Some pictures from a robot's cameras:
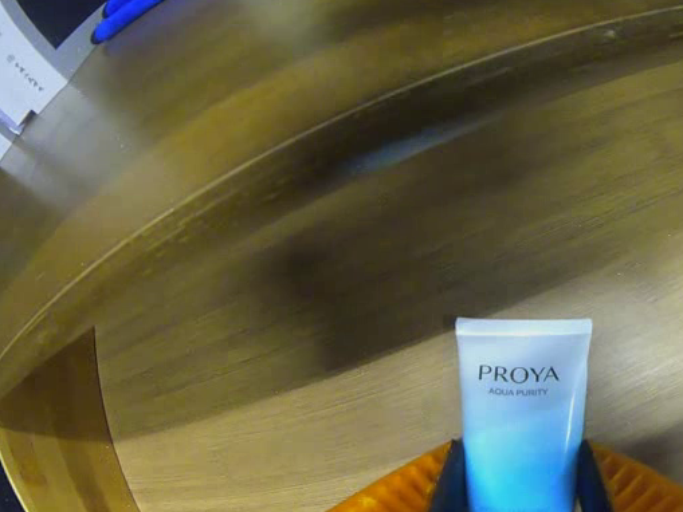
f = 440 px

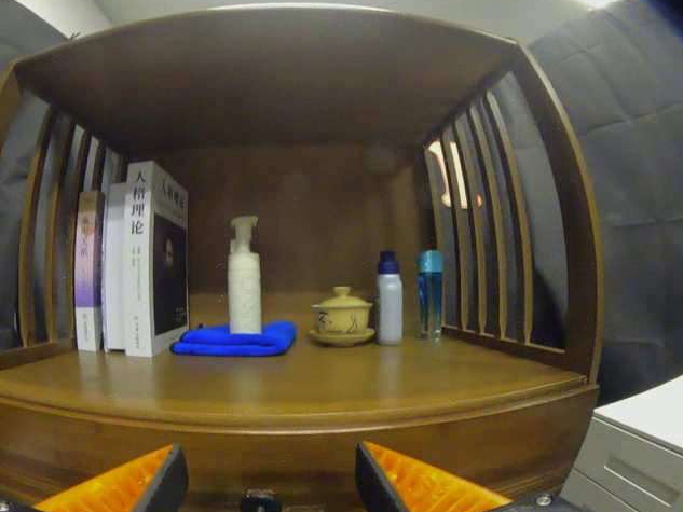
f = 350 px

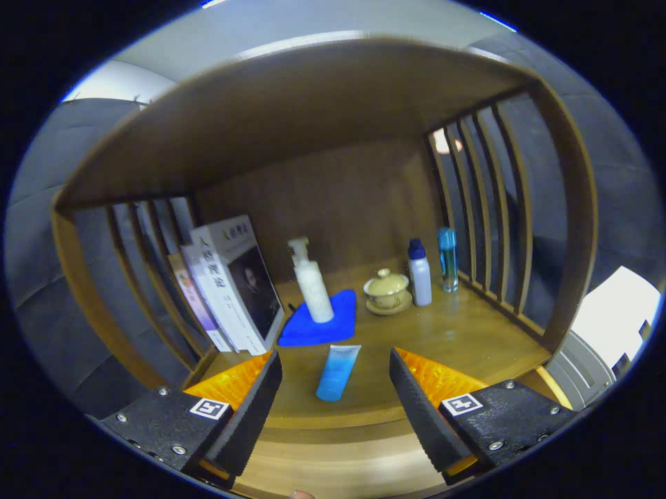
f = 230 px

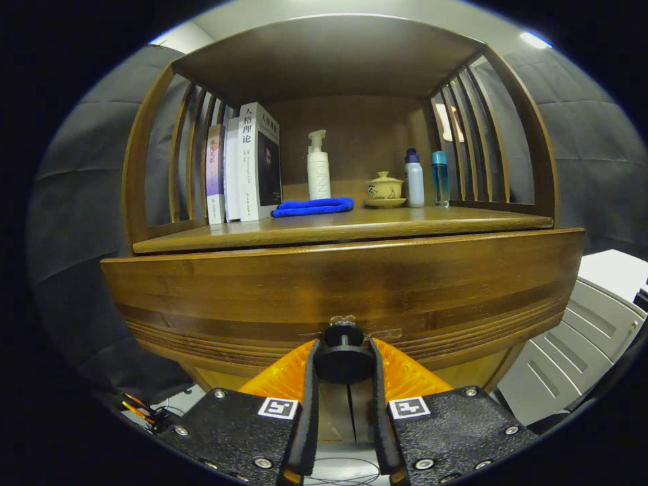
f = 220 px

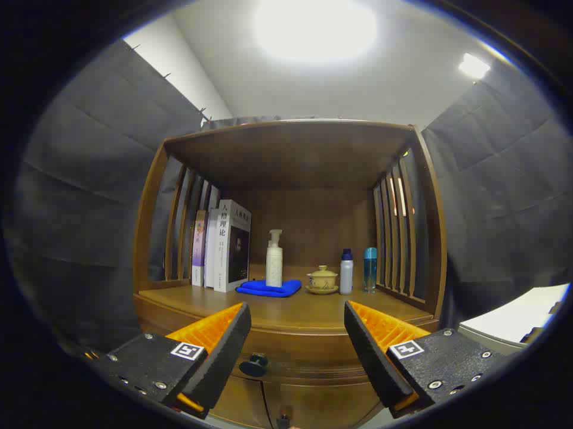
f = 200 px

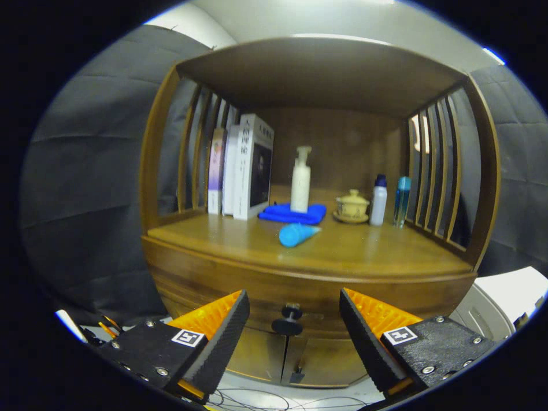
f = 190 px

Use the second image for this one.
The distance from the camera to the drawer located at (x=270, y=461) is 6.9 inches.
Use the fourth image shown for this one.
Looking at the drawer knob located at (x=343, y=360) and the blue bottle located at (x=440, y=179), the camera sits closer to the drawer knob.
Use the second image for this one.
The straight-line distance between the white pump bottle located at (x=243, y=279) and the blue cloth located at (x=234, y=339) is 3.7 inches.
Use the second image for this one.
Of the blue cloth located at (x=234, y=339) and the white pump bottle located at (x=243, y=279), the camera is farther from the white pump bottle.
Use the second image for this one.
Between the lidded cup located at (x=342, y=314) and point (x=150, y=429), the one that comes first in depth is point (x=150, y=429).
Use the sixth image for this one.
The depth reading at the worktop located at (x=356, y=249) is 10.1 inches.
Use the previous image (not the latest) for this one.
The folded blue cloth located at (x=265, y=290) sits 17.1 inches from the camera.
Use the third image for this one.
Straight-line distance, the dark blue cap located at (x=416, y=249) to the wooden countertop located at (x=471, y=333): 7.2 inches.
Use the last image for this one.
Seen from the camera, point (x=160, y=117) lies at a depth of 9.9 inches.
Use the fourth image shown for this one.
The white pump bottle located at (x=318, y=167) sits 16.1 inches from the camera.
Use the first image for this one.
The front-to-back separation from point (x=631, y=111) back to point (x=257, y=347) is 1.8 inches.
